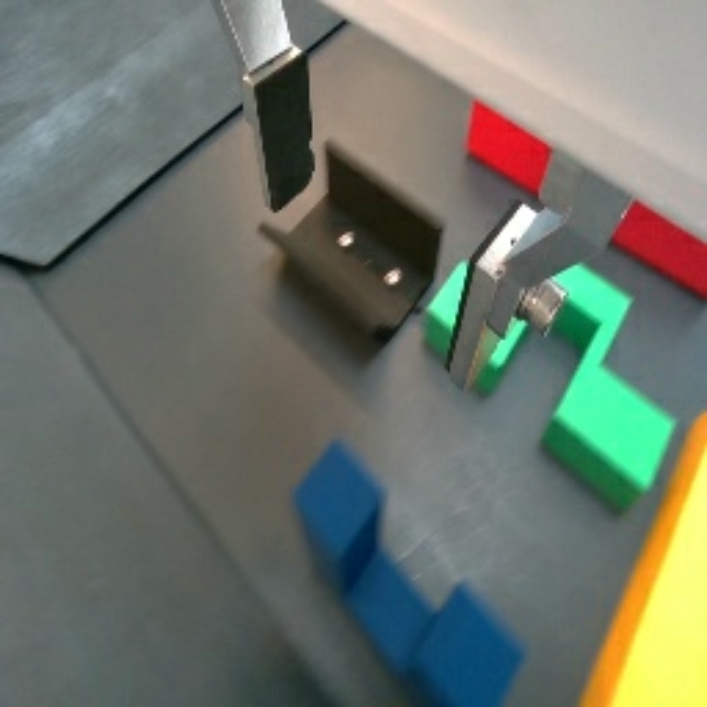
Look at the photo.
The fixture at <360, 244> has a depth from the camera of 373 mm.
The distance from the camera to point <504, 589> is 262 mm.
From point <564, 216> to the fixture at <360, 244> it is 289 mm.
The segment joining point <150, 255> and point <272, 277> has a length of 115 mm.
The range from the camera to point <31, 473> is 242 mm.
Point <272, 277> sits 371 mm from the camera.
